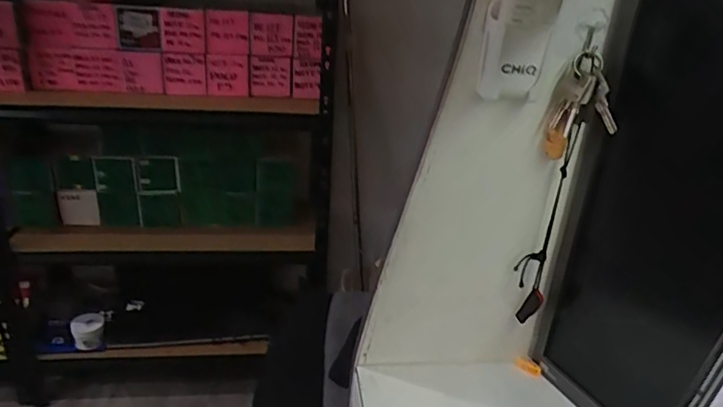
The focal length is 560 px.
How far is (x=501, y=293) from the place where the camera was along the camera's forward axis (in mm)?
585

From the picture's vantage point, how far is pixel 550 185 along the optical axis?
0.53 metres

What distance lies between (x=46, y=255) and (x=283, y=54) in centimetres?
76.8

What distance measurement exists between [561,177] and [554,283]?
113 mm

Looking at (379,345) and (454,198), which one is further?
(379,345)

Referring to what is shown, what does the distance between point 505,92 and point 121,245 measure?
3.676ft

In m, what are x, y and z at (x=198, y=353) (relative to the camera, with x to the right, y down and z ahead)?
(-0.429, 0.397, 1.470)

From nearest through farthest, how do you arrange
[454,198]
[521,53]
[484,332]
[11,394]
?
[521,53]
[454,198]
[484,332]
[11,394]

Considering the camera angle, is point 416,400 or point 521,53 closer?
point 521,53

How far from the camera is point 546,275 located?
0.56m

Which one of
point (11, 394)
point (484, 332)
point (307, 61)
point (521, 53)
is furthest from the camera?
point (11, 394)

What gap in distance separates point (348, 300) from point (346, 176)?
0.32 metres

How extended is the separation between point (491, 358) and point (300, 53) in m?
0.93

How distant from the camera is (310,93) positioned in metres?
1.50

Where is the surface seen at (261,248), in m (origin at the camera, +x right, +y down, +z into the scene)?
(-0.243, 0.109, 1.359)

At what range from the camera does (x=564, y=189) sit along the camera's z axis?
52.2cm

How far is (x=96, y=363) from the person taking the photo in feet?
4.86

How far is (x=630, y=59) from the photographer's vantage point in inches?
18.85

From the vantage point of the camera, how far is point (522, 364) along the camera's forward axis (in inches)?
24.24

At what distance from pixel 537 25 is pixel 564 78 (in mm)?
65

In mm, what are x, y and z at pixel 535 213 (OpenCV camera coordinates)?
(173, 10, 553)

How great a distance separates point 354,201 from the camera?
141.5cm

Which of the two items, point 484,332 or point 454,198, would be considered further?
point 484,332
